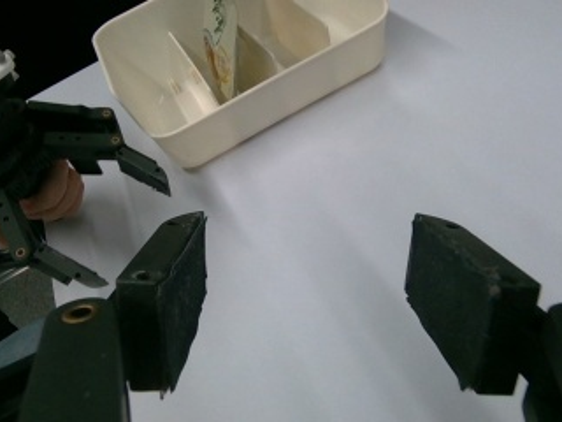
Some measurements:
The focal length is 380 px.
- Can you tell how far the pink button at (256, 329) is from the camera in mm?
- not in frame
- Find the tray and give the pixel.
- (285, 74)
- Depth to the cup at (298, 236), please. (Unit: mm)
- not in view
